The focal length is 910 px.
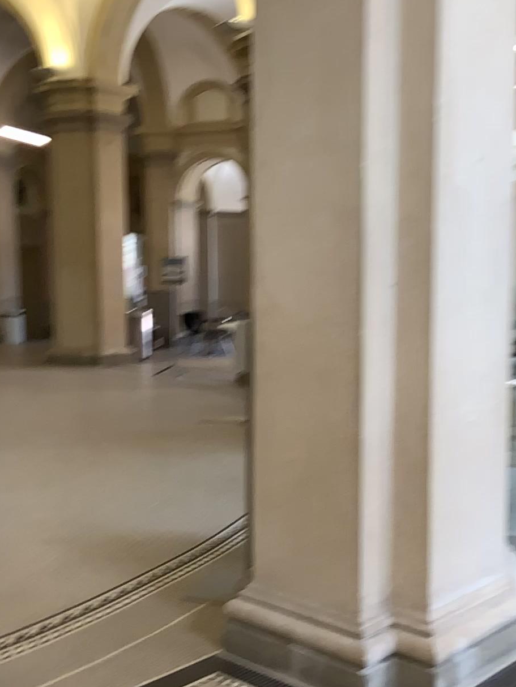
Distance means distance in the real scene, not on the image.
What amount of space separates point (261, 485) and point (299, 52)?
5.34 ft

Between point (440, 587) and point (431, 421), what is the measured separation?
2.03 ft

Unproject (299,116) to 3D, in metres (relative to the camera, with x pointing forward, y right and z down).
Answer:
(3.30, 0.15, -0.82)

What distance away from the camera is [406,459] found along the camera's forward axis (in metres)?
3.33

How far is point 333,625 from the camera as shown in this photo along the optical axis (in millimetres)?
3273

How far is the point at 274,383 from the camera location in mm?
3464

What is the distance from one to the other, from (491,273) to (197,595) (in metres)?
2.04

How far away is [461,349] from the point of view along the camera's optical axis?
10.8 ft

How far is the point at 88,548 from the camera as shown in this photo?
4833 millimetres

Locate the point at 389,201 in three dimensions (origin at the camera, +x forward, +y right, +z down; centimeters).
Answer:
(322, 47, -51)

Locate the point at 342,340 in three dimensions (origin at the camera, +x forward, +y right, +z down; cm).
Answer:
(323, 30, -1)

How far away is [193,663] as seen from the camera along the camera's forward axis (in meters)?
3.49

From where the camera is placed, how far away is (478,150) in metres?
3.24

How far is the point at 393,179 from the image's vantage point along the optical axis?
3234mm

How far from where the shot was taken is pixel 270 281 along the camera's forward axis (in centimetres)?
346

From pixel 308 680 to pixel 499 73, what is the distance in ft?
7.59
